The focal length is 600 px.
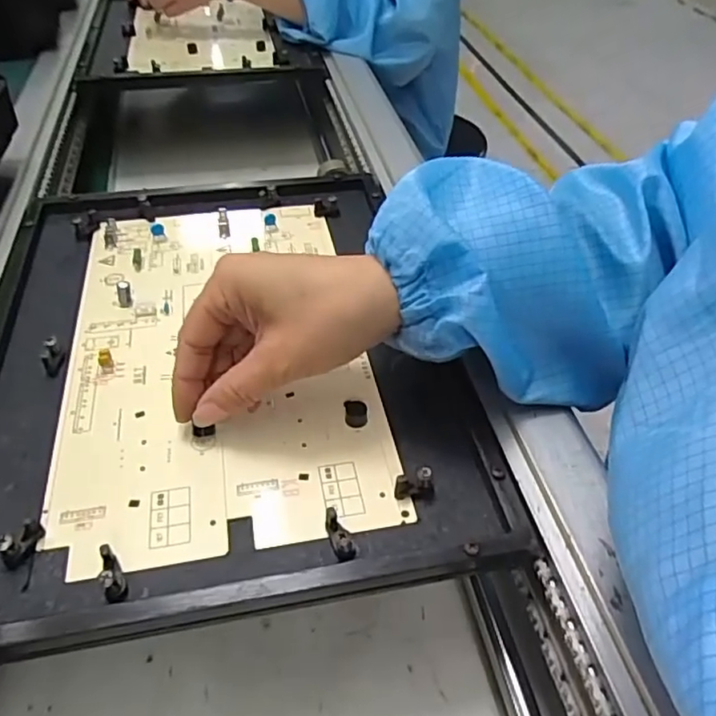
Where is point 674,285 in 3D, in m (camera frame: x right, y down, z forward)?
(0.125, -0.029, 0.237)

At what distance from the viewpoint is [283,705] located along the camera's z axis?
0.327 meters

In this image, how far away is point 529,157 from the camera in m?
2.006

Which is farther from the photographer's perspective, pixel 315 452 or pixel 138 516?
pixel 315 452

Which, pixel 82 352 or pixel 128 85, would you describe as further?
pixel 128 85

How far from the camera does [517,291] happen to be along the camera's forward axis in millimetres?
290

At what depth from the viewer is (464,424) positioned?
32.7 cm

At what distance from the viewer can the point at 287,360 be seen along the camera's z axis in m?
0.279

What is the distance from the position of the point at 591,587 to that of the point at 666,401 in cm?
9.3

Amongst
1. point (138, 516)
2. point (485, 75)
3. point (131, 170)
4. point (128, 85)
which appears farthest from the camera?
point (485, 75)

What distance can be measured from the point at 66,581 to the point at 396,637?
18.6 cm

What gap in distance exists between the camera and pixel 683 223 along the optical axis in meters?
0.295

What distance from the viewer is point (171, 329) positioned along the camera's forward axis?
378 mm

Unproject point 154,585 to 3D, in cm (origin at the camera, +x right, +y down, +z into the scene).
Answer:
(-8.9, 10.0, 26.5)

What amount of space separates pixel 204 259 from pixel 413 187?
0.199 meters

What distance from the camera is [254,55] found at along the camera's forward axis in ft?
2.312

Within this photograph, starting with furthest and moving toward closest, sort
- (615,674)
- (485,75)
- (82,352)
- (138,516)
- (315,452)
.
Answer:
1. (485,75)
2. (82,352)
3. (315,452)
4. (138,516)
5. (615,674)

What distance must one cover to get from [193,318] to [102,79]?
472 mm

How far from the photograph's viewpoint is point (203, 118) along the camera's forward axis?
80.3 centimetres

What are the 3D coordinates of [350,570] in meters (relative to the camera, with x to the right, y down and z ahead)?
(-0.003, 0.092, 0.261)

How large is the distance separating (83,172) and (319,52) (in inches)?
11.79

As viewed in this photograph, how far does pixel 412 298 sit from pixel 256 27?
26.71 inches

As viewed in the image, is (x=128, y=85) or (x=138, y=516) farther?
(x=128, y=85)
